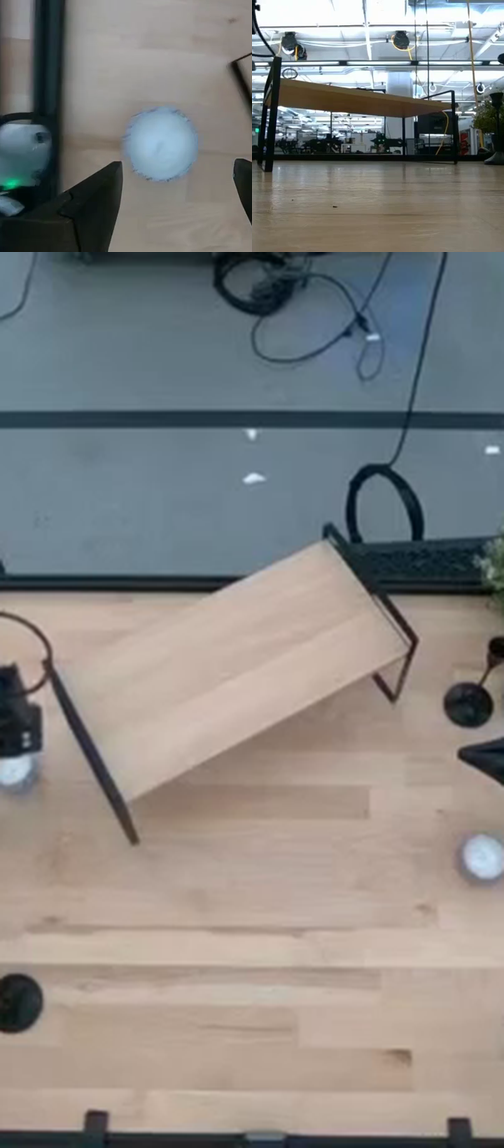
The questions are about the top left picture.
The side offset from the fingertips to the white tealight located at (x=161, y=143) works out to 0.5 centimetres left.
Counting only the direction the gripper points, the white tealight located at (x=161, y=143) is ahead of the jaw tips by 6.6 centimetres.
